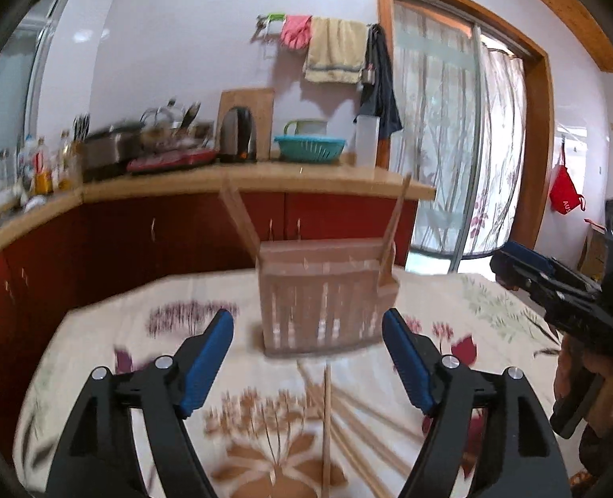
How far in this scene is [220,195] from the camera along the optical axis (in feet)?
1.958

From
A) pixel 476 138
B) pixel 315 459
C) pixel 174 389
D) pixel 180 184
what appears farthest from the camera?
pixel 476 138

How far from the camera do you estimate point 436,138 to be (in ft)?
4.038

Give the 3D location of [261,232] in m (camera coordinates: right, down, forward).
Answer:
(-0.121, -0.044, 0.649)

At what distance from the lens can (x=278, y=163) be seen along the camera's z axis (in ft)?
2.762

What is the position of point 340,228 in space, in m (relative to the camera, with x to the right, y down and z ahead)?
(0.091, -0.055, 0.653)

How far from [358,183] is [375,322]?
1.243 ft

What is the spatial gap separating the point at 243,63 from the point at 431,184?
4.125 ft

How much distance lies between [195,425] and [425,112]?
64.13 inches

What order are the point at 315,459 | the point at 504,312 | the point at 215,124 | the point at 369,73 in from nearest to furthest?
the point at 315,459 < the point at 504,312 < the point at 369,73 < the point at 215,124

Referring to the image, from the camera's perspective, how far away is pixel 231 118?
2.535ft

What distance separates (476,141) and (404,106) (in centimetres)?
52.8

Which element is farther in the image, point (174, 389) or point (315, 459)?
point (315, 459)

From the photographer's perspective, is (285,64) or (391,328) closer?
(391,328)

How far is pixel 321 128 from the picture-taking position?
895 millimetres

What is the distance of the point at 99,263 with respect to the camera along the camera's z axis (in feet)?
2.182

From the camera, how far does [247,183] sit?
1.898 feet

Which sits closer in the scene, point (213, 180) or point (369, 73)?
point (213, 180)

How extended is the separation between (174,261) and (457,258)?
165.4 cm

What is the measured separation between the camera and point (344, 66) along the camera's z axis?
84.7 cm

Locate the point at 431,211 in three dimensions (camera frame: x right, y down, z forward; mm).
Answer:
(784, -239, 1398)

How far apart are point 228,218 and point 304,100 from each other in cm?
72.5

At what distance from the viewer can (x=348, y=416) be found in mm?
228
